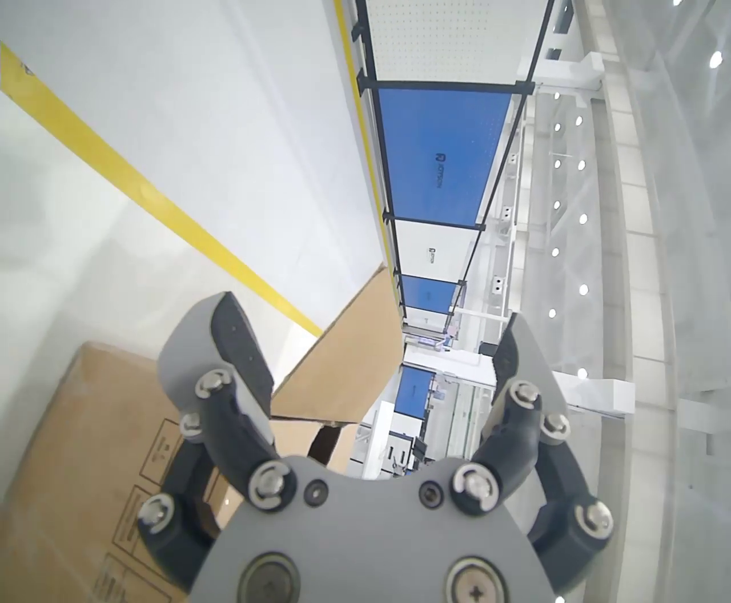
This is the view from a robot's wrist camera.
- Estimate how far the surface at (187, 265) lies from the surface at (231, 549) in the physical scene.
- Around 27.4 cm
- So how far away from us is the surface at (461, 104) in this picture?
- Around 184.0 cm
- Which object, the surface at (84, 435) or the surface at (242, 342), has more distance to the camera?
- The surface at (84, 435)
